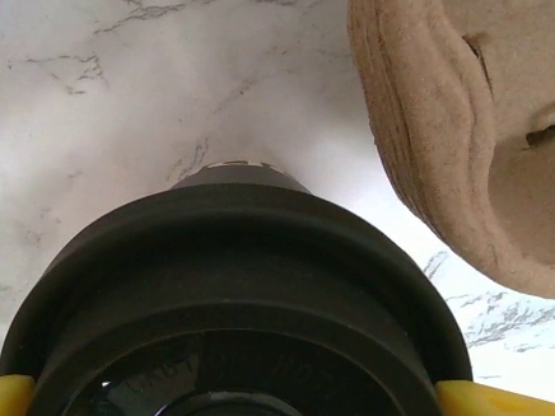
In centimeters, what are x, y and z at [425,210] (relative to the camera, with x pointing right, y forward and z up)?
(3.4, 11.9, -0.1)

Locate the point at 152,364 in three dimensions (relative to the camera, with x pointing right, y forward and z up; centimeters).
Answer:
(-1.9, 7.5, -2.4)

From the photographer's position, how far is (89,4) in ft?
0.566

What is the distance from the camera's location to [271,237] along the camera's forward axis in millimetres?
84

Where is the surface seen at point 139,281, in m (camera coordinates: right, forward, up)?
(-0.022, 0.078, -0.012)

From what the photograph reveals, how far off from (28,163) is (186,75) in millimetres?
71

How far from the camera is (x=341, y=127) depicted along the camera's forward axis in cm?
18.8

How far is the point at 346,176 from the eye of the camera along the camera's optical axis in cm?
19.3

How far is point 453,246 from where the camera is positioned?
0.386ft

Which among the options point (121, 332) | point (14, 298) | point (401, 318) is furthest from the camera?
point (14, 298)

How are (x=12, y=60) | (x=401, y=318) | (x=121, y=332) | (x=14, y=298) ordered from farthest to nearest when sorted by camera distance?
(x=14, y=298) → (x=12, y=60) → (x=401, y=318) → (x=121, y=332)

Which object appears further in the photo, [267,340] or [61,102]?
[61,102]

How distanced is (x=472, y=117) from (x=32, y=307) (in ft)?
0.312

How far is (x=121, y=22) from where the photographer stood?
0.175 meters

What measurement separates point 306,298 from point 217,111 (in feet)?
0.407

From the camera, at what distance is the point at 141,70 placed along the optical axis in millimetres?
180

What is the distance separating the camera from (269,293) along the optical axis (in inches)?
2.87

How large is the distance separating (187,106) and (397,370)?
13.4 centimetres

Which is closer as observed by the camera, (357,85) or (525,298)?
(357,85)

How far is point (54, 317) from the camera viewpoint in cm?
8.7

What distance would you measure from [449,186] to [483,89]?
0.021 meters

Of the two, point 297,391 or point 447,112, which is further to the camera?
point 447,112

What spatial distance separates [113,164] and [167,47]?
0.159ft
